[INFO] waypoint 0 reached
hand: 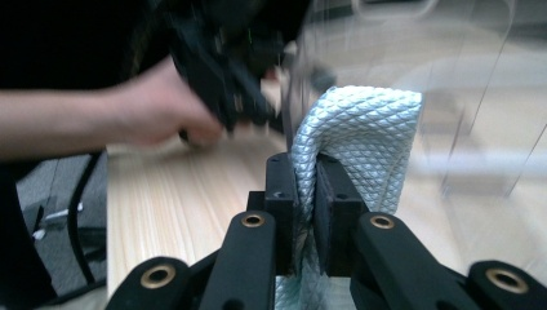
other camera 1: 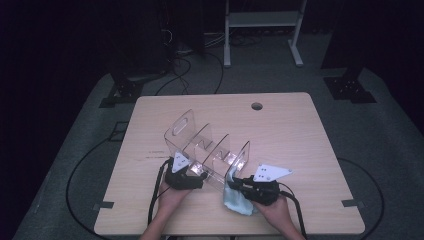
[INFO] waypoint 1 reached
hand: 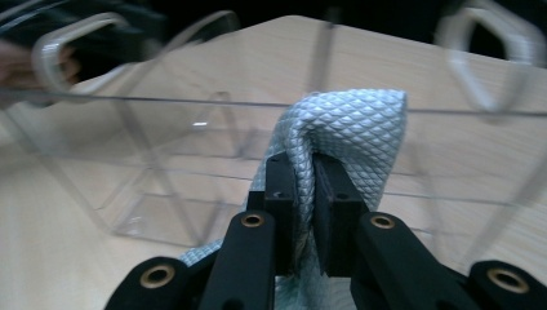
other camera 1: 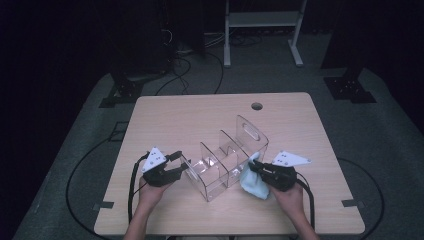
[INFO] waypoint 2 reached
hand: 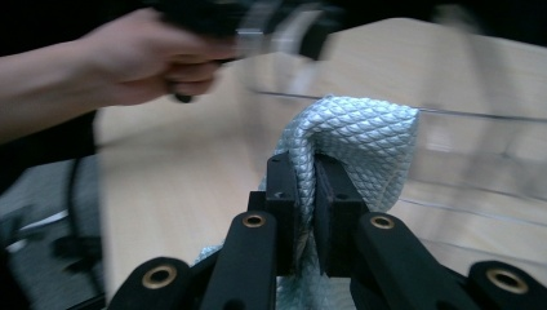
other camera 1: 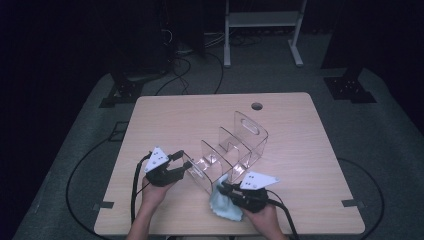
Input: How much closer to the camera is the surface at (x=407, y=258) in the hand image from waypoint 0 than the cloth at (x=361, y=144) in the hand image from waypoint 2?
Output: 3.4cm
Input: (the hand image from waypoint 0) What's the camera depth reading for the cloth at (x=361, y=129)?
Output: 9.4cm
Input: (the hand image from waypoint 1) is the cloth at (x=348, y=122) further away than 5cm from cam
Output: yes
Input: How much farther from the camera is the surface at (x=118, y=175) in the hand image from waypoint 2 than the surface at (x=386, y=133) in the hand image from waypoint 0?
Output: 17.6cm
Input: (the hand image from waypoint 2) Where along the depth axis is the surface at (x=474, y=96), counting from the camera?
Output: 32.5cm
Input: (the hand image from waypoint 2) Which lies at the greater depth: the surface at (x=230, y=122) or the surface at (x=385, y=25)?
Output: the surface at (x=385, y=25)
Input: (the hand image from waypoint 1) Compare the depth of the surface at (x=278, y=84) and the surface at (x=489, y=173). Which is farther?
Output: the surface at (x=278, y=84)
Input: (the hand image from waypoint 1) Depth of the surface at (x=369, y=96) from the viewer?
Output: 8.9cm
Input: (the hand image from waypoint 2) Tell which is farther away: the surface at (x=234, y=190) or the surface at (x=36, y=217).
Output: the surface at (x=36, y=217)
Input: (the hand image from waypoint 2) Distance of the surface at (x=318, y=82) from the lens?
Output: 38.9cm
